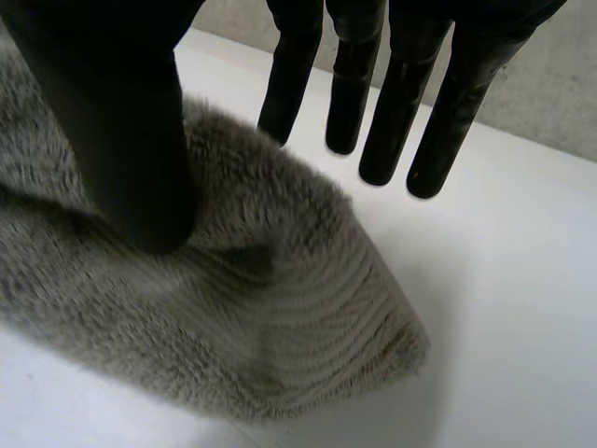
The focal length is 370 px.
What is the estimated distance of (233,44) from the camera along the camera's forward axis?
0.665 metres

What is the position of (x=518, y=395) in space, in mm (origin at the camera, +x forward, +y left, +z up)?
(197, -120, -94)

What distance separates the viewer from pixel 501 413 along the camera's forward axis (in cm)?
19.0

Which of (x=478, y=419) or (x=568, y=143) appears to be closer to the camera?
(x=478, y=419)

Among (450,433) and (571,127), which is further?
(571,127)

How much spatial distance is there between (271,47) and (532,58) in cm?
42.6

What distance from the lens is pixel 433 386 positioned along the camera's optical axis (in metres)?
0.198

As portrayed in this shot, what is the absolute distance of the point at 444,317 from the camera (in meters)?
0.227

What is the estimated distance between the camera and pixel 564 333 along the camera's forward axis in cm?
22.7

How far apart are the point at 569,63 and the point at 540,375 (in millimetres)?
426

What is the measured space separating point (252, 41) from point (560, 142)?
545 millimetres

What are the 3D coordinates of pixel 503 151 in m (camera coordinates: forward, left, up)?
(0.435, -0.248, 0.083)

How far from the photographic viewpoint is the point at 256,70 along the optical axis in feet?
1.734

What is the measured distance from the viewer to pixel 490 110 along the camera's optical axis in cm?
51.8

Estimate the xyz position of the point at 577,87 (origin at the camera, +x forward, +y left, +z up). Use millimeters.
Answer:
(454, -353, 167)

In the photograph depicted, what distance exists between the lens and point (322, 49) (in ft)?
2.059

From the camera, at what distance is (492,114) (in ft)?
1.701

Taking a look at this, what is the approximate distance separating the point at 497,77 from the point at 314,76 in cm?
26.2

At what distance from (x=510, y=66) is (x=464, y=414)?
471mm

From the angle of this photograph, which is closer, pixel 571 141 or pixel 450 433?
pixel 450 433

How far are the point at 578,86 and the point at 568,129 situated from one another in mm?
53
